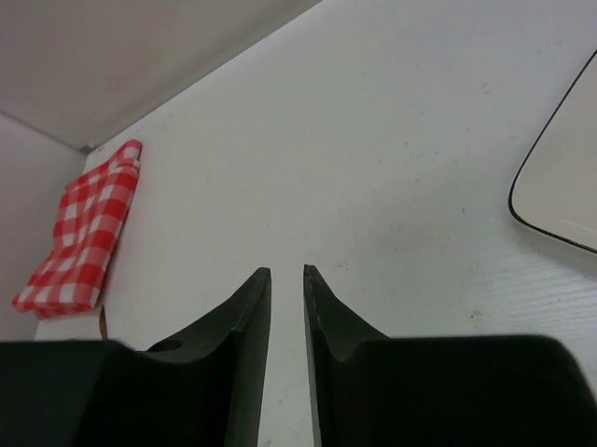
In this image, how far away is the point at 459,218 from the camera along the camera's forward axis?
279 mm

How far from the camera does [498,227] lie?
261 millimetres

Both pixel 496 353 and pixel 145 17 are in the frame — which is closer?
pixel 496 353

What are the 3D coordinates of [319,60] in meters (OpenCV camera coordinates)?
(0.023, -0.199, 0.442)

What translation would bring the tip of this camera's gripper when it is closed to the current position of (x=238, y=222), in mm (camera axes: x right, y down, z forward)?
(-66, -24, 277)

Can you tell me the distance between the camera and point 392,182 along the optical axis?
1.066 ft

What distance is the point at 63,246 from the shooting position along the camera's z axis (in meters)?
0.64

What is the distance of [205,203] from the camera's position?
18.76 inches

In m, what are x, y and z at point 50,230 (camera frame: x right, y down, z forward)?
(-0.524, 0.009, 0.766)

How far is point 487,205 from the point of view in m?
0.27

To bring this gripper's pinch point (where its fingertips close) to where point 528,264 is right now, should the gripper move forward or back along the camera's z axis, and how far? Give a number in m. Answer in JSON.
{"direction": "forward", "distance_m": 0.093}

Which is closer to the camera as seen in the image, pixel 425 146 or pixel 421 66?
pixel 425 146

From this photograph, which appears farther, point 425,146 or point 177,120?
point 177,120

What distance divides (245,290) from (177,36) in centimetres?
57.3

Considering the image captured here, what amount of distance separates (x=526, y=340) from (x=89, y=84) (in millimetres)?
782

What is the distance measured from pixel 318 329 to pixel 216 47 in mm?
601

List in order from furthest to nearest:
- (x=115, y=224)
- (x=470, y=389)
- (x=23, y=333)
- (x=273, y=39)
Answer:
1. (x=23, y=333)
2. (x=115, y=224)
3. (x=273, y=39)
4. (x=470, y=389)

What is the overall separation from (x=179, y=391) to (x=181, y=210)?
481 mm

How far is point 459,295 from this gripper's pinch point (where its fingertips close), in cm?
16.5

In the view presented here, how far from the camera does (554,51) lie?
281 millimetres

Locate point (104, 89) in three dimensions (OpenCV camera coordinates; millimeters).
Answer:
(-355, -248, 664)

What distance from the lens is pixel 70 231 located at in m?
0.65

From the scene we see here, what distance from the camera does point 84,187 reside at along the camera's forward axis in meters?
0.66

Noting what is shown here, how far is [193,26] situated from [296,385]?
1.701 ft

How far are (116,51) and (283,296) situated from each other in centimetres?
50.6

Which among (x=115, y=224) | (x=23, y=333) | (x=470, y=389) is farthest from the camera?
(x=23, y=333)

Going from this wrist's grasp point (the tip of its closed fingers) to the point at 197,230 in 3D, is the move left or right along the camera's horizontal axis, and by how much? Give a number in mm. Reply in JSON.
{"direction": "left", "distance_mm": 125}
